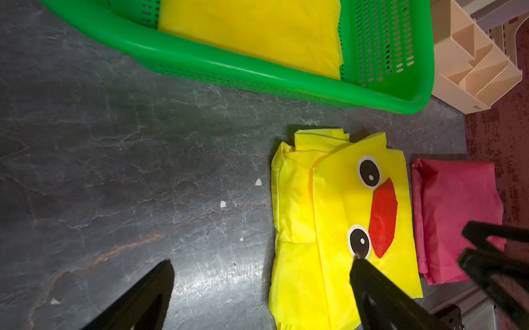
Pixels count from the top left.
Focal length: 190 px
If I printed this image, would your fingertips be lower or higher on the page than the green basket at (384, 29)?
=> The fingertips are lower in the image.
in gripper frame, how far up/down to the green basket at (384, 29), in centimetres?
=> Move 13.0 centimetres up.
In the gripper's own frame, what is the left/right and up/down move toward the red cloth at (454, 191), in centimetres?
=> It's 36.3 centimetres right and 11.4 centimetres down.
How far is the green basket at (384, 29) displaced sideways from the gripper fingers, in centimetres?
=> Looks like 17.7 centimetres right.
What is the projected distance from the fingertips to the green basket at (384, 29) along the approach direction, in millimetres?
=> Around 259 millimetres forward.
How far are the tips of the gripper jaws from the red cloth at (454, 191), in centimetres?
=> 44.3 centimetres away.
